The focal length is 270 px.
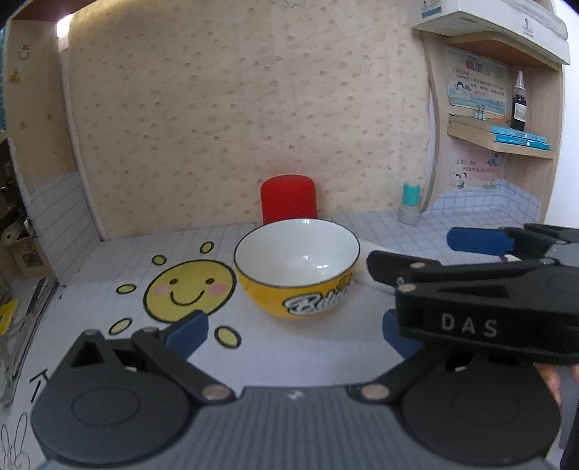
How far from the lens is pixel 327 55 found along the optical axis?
299 millimetres

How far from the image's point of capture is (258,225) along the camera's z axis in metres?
0.430

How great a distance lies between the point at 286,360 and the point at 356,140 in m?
0.321

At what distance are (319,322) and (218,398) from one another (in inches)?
7.91

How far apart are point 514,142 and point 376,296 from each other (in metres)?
0.280

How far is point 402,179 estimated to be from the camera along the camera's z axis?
0.414m

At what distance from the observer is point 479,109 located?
0.322 meters

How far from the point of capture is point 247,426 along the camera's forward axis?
0.149 feet

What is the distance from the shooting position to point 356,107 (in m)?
0.346

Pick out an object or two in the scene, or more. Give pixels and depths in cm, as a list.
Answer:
- gridded white tabletop [311, 354]: 21.7 cm

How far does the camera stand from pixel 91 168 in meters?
0.347

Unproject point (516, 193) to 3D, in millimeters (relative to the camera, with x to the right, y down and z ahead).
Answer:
(412, -103, 365)

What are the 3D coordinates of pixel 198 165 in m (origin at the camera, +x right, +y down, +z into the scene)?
(-0.147, -0.128, 0.378)

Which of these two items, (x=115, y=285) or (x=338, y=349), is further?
(x=115, y=285)

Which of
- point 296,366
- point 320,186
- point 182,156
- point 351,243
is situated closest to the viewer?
point 296,366

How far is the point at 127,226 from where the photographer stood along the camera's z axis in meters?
0.417

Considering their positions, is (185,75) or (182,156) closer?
(185,75)

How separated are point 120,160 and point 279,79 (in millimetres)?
279
